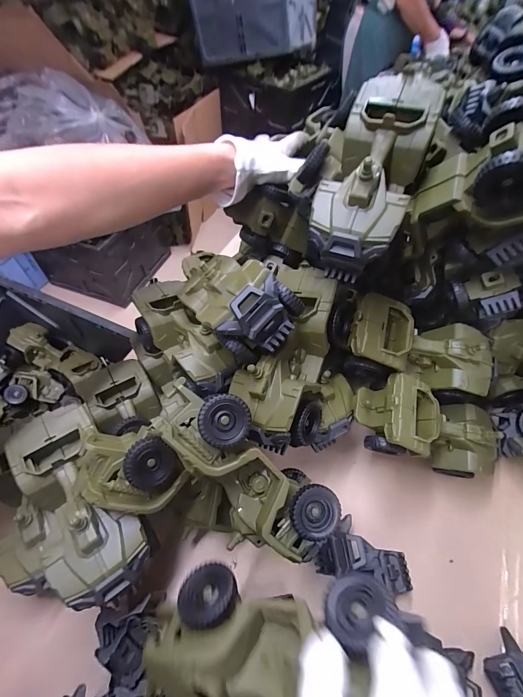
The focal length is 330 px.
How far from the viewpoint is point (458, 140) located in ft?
1.191

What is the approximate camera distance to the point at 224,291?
299 mm

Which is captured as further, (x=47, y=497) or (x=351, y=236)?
(x=47, y=497)

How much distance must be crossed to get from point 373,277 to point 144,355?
321 mm

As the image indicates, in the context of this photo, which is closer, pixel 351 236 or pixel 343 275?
pixel 351 236

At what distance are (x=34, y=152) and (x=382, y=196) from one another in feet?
0.922

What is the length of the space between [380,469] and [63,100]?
4.905ft

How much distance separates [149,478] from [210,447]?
6.2 cm

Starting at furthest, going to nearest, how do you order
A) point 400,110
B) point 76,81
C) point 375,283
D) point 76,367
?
point 76,81 > point 76,367 > point 375,283 > point 400,110

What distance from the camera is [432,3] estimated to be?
4.239ft

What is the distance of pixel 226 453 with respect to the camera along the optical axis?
28.7 centimetres

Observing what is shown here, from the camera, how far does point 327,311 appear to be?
1.050ft

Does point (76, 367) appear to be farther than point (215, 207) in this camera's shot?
No

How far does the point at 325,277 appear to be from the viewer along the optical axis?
33.3 cm

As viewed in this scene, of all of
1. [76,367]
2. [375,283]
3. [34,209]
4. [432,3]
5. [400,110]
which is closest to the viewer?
[34,209]

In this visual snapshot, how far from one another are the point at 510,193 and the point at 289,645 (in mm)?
385

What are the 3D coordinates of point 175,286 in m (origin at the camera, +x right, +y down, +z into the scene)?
(-0.116, -0.084, 0.441)

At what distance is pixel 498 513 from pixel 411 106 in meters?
0.464

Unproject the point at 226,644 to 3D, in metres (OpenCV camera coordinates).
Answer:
(-0.023, 0.199, 0.219)

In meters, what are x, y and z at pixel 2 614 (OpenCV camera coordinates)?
(-0.273, 0.282, 0.346)

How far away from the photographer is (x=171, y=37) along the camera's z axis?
1.407 meters

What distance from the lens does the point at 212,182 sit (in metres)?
0.358

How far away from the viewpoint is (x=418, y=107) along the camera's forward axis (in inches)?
11.48
